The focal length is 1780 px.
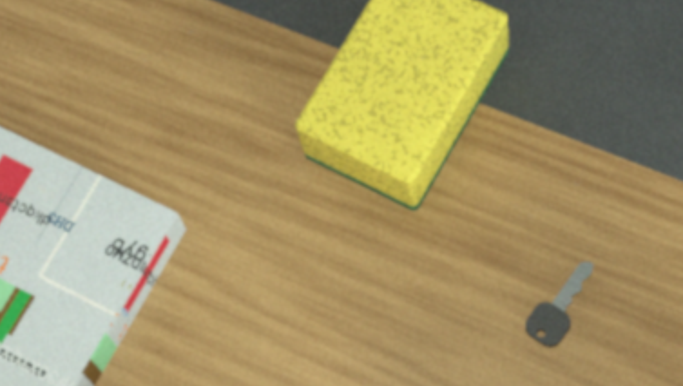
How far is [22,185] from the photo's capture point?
0.879m

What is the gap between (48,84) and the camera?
924 millimetres

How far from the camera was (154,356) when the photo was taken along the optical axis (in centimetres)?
86.5

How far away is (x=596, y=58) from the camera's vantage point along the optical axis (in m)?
0.897

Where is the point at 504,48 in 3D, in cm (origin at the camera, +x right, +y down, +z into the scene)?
(8.2, -7.3, 88.9)

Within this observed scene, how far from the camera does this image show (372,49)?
86.6cm

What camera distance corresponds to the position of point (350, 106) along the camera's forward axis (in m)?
0.856

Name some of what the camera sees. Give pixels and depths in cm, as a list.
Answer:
- sponge [404, 86]: 85.7 cm
- key [555, 310]: 84.8 cm

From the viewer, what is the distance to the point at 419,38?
86.5 centimetres

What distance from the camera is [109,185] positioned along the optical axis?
87.4cm

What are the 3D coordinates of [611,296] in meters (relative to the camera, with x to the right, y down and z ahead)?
(0.128, 0.049, 0.852)
